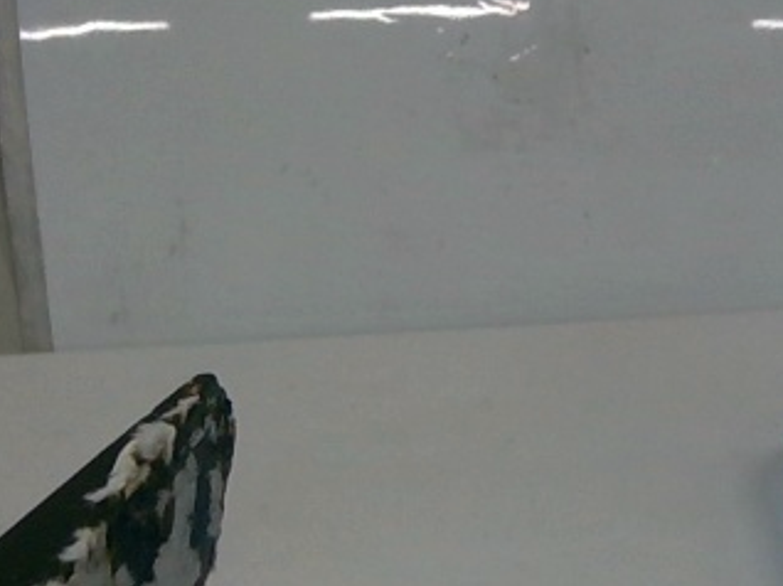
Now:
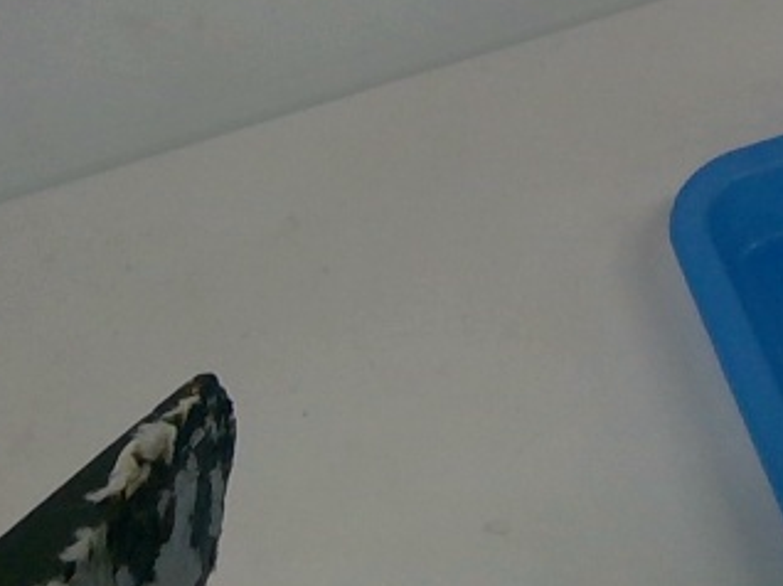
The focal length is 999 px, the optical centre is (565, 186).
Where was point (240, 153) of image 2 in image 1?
[446, 347]
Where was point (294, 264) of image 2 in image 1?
[483, 433]
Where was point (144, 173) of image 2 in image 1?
[368, 345]
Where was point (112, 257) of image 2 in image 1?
[338, 398]
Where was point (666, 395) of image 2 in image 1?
[771, 580]
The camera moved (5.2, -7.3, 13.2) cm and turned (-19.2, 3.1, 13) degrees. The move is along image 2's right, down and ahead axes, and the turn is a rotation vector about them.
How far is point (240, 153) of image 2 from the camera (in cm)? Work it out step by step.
Match in image 1: (446, 347)
Lens distortion: small
With the camera's turn undone = (446, 347) rotated by (19.2, -3.1, -13) degrees = (392, 41)
Shift in x = 392 - 240 = 152 px
Pixels from centre = 392 - 565 = -173 px
Depth = (focal length * move right - pixels from centre * move ahead) / shift = (999 * 5.2 - (-173) * 13.2) / 152 = (5194.8 - (-2283.6)) / 152 = 7478.4 / 152 = 49.2 cm
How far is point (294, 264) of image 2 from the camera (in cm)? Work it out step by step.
Match in image 1: (483, 433)
Lens distortion: small
With the camera's turn undone = (483, 433) rotated by (19.2, -3.1, -13) degrees = (450, 114)
Shift in x = 450 - 294 = 156 px
Pixels from centre = 450 - 565 = -115 px
Depth = (focal length * move right - pixels from centre * move ahead) / shift = (999 * 5.2 - (-115) * 13.2) / 156 = (5194.8 - (-1518)) / 156 = 6712.8 / 156 = 43.0 cm
